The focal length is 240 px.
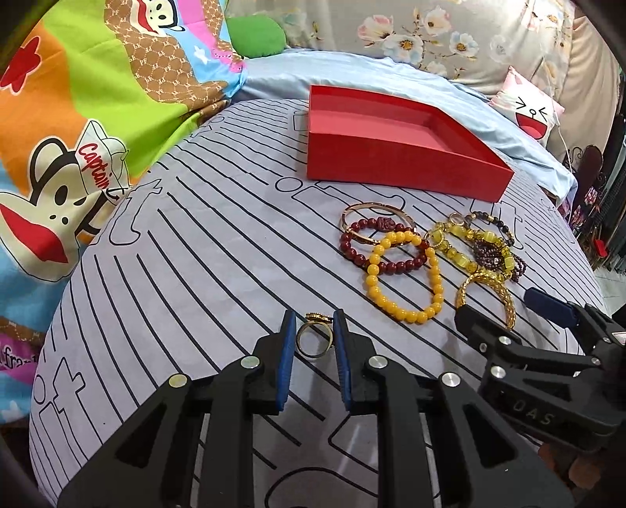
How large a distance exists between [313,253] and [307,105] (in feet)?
1.171

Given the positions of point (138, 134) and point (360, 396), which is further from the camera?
point (138, 134)

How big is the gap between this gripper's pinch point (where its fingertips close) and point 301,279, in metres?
0.031

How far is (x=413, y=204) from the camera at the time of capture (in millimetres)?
214

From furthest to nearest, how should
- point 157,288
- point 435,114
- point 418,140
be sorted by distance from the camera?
point 435,114, point 418,140, point 157,288

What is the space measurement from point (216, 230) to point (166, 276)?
0.053m

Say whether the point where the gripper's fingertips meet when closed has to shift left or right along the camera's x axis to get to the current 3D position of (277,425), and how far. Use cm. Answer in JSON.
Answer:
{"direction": "left", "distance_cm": 1.8}

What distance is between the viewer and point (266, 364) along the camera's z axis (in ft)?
0.255

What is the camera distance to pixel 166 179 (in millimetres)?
215

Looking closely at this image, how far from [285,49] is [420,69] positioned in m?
0.728

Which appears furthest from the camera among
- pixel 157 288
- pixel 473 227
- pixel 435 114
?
pixel 435 114

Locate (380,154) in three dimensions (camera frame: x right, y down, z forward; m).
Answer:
(0.063, -0.093, 0.204)

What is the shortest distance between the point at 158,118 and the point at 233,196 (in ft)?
0.762

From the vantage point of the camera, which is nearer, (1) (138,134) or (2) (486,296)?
(2) (486,296)

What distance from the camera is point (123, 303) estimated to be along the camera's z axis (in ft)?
0.415

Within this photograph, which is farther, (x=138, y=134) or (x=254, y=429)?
(x=138, y=134)

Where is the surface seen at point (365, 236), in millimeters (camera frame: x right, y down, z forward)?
(41, -14, 184)

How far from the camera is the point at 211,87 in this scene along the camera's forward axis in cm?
35.1

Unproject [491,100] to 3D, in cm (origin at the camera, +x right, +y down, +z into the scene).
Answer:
(93.0, -80.0, 79.4)

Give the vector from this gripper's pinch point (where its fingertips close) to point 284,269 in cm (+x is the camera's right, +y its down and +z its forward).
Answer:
(-1.9, -2.5, 2.8)

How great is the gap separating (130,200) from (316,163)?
0.194 m

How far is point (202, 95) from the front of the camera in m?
0.330

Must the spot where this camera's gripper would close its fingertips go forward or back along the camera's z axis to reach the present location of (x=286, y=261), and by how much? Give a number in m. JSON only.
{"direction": "forward", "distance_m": 0.032}

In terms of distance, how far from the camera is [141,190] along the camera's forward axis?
0.202m

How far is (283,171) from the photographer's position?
23.2 cm

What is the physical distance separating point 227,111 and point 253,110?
4.8 cm

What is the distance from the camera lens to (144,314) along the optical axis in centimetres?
12.5
